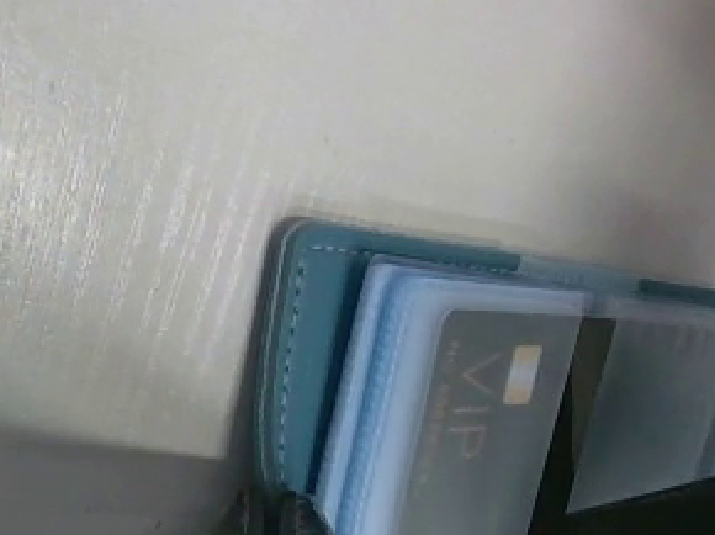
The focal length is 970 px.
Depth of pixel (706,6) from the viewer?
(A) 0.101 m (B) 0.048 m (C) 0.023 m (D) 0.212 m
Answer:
D
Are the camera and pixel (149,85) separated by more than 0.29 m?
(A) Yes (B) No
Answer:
B
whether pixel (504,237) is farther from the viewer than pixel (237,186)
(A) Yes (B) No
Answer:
A
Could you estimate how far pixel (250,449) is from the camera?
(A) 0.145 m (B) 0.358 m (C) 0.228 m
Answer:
A
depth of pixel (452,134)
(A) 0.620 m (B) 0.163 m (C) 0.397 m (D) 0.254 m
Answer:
B
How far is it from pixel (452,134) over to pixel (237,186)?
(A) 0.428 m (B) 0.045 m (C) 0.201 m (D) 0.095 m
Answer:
B
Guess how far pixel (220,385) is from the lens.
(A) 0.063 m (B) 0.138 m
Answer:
B
